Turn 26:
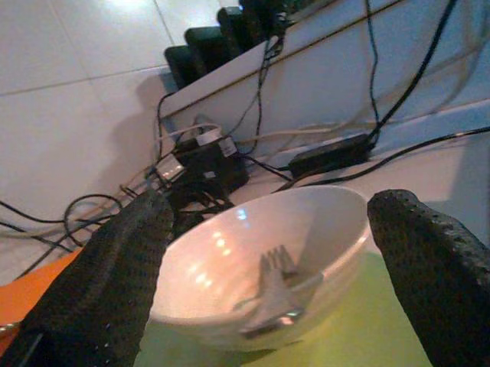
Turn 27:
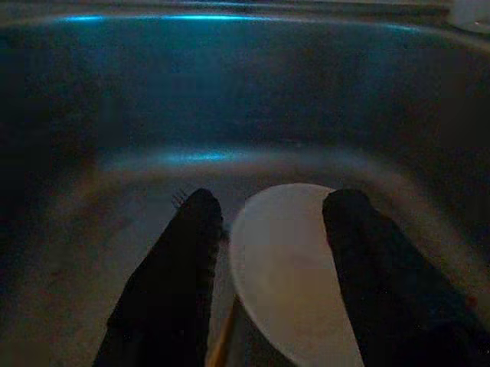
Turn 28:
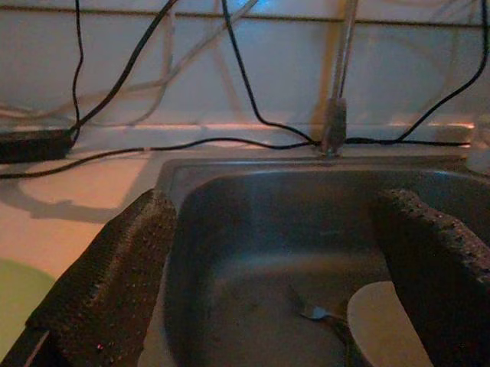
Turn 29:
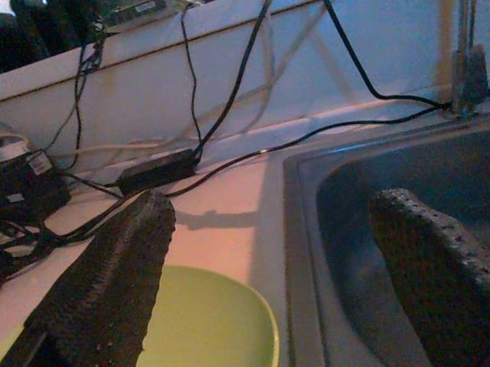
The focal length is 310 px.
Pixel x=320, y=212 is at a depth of 34 cm.
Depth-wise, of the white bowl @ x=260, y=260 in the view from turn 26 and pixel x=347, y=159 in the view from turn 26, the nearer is the white bowl @ x=260, y=260 in the view from turn 26.
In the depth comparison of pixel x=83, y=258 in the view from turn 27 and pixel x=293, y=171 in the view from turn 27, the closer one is pixel x=83, y=258 in the view from turn 27.
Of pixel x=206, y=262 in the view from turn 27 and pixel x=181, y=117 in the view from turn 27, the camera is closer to pixel x=206, y=262 in the view from turn 27.
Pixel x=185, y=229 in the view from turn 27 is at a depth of 8 cm.
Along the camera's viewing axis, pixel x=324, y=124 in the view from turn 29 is 49 cm out.
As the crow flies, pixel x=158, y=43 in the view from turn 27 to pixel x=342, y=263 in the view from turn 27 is 27 cm.
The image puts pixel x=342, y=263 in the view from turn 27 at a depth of 8 cm.
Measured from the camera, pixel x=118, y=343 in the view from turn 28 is 7 cm away.
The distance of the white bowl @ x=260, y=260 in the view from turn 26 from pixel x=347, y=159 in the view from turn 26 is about 27 cm.
